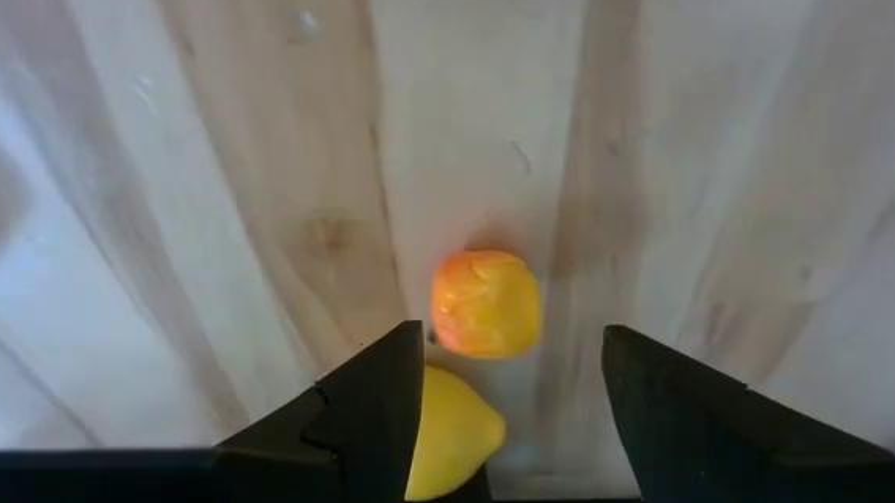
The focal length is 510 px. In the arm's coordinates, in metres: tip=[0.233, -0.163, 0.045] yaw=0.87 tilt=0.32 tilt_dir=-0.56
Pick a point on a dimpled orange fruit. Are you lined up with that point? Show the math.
Dimpled orange fruit: at (485, 301)
Going straight down, the gripper lands at: (502, 260)
Gap right in the image ≈ -0.005 m
Gap up in the image ≈ -0.007 m
Image right, in the arm's axes = (cos(yaw), sin(yaw)) = (cos(0.87), sin(0.87)) = (0.645, 0.764)
Image up, in the arm's axes = (-sin(yaw), cos(yaw)) = (-0.764, 0.645)
Move = gap right × image right + gap up × image up = -0.005 × (0.645, 0.764) + (-0.007) × (-0.764, 0.645) = (0.002, -0.008) m
New position = tip + move = (0.233, -0.163) + (0.002, -0.008) = (0.235, -0.171) m
Length of the move = √(0.002² + (-0.008)²) = 0.008 m
Lined up (within 0.02 m)? 0.008 < 0.02, so yes
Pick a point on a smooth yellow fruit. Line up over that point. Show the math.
Smooth yellow fruit: at (452, 434)
Going straight down, the gripper lands at: (502, 260)
Gap right in the image ≈ -0.015 m
Gap up in the image ≈ -0.065 m
Image right, in the arm's axes = (cos(yaw), sin(yaw)) = (cos(0.87), sin(0.87)) = (0.645, 0.764)
Image up, in the arm's axes = (-sin(yaw), cos(yaw)) = (-0.764, 0.645)
Move = gap right × image right + gap up × image up = -0.015 × (0.645, 0.764) + (-0.065) × (-0.764, 0.645) = (0.040, -0.053) m
New position = tip + move = (0.233, -0.163) + (0.040, -0.053) = (0.273, -0.216) m
Length of the move = √(0.040² + (-0.053)²) = 0.066 m
Lined up before the move (within 0.02 m)? 0.066 ≥ 0.02, so no
